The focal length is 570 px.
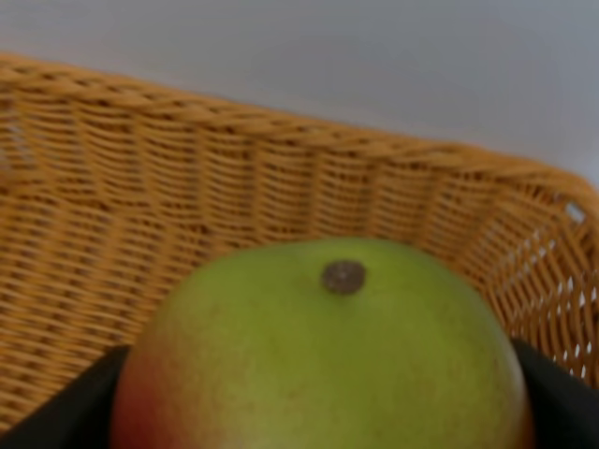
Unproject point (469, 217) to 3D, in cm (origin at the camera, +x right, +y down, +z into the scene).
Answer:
(7.0, -0.4, 24.1)

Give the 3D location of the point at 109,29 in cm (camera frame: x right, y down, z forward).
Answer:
(-7.9, -8.1, 23.7)

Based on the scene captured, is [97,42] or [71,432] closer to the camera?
[71,432]

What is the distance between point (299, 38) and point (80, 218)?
0.132m

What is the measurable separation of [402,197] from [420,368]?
160mm

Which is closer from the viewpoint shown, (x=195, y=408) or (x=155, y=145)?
(x=195, y=408)

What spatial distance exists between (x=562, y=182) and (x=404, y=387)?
0.560 feet

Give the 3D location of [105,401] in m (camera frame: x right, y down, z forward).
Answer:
(-0.037, 0.033, 0.107)

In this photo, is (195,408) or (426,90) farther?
(426,90)

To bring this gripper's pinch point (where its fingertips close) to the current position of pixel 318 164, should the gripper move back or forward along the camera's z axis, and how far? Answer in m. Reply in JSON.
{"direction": "forward", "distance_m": 0.110}

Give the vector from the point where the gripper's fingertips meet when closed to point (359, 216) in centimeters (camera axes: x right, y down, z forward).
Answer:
(2.3, -3.4, 12.8)

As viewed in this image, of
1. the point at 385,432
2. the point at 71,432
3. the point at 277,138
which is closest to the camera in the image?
the point at 385,432

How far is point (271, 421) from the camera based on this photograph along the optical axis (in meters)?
0.078

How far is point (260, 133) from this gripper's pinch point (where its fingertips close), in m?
0.124

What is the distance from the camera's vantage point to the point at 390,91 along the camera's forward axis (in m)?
0.233

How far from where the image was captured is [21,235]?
0.262m

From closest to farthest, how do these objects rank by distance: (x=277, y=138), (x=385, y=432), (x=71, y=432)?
(x=385, y=432) → (x=71, y=432) → (x=277, y=138)

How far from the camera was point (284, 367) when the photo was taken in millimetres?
81

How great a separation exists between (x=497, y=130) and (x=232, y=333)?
18.6 centimetres

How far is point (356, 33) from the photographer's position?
0.217m

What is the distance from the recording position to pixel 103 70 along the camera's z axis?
0.251m

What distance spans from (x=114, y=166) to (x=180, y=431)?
0.189 meters

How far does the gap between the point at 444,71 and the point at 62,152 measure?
164 millimetres

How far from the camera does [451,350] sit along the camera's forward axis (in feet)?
0.283

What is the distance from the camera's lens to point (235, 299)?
0.090m

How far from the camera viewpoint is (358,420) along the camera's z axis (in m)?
0.078

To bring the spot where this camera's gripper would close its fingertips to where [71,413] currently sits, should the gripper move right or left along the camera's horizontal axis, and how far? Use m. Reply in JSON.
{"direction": "left", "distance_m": 0.042}
